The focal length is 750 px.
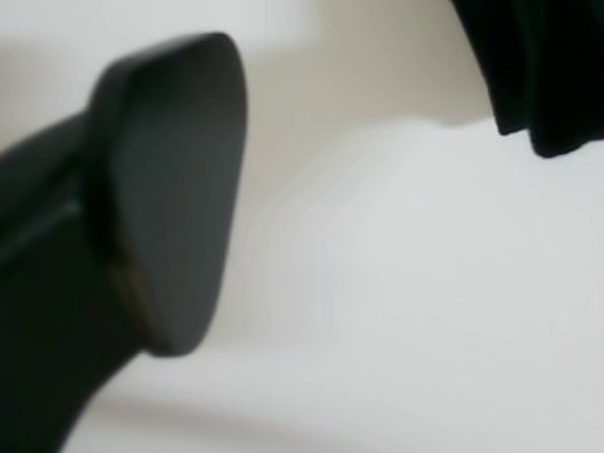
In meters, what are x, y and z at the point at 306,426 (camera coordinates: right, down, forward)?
(0.003, 0.062, 0.253)

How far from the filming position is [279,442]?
0.858 ft

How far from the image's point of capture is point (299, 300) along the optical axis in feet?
0.76

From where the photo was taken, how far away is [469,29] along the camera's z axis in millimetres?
163

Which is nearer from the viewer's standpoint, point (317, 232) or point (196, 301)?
point (196, 301)

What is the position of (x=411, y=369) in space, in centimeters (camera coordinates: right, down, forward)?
(3.3, 4.1, 22.3)

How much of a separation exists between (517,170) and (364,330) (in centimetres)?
7.1

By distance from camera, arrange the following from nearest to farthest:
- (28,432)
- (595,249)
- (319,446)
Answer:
(28,432), (595,249), (319,446)

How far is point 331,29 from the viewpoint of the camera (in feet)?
0.62

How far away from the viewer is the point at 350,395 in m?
0.24

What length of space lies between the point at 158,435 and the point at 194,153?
206 millimetres

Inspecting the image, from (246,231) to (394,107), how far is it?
6.5 centimetres

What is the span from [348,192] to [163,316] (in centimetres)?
11.7

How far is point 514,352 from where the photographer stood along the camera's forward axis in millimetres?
203

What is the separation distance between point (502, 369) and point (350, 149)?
0.07 metres

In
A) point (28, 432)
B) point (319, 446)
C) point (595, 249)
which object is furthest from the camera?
point (319, 446)

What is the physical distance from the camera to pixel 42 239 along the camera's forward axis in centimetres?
8.2

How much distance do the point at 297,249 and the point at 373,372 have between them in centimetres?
4.3

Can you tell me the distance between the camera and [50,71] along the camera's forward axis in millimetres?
238

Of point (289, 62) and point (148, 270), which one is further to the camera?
point (289, 62)

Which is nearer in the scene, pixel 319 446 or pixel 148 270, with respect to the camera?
pixel 148 270

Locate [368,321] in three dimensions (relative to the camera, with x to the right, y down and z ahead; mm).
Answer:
(20, 27, 223)

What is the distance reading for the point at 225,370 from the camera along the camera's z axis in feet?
0.85
